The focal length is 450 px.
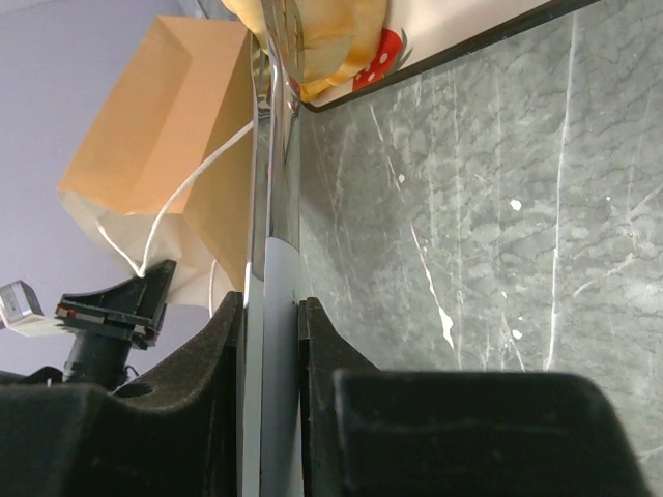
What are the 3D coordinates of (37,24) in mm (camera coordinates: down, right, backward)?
(-384, -503, -722)

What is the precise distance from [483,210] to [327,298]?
15.14 inches

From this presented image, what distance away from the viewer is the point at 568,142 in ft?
0.729

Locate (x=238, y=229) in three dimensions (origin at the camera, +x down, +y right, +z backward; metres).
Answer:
(-0.019, -0.095, -0.449)

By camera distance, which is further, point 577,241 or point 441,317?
point 441,317

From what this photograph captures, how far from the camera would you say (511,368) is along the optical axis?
0.331 m

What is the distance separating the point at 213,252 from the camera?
41.3 centimetres

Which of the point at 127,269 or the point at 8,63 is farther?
the point at 8,63

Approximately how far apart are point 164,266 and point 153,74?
202 mm

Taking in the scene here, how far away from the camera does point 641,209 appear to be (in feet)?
0.668

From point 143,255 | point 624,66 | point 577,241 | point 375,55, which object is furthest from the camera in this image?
point 143,255

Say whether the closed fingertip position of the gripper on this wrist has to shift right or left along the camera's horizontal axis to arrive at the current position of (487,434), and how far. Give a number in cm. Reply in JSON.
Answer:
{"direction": "right", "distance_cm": 2.8}

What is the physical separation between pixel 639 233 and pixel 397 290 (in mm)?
251

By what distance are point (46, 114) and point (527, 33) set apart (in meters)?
0.782

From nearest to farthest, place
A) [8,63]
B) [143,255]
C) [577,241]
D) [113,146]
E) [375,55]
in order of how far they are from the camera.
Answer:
[577,241] → [375,55] → [113,146] → [143,255] → [8,63]

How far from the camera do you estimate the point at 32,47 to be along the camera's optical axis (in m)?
0.719

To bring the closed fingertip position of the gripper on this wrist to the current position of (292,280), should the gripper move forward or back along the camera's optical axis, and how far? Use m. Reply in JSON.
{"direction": "back", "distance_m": 0.024}

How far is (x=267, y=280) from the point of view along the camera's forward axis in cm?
11.6

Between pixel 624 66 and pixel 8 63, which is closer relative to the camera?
pixel 624 66

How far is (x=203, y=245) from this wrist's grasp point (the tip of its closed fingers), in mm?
301

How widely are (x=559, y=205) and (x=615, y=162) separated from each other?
3.8 centimetres

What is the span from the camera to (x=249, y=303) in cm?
11.4

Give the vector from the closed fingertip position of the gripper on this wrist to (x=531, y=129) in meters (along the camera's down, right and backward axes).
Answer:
(-0.079, 0.120, -0.089)

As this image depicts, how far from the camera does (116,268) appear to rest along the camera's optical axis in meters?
0.764

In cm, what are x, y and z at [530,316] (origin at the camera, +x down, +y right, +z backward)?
(4.3, 12.5, -29.2)

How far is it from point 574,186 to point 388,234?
20.2 centimetres

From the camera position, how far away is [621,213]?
0.213 m
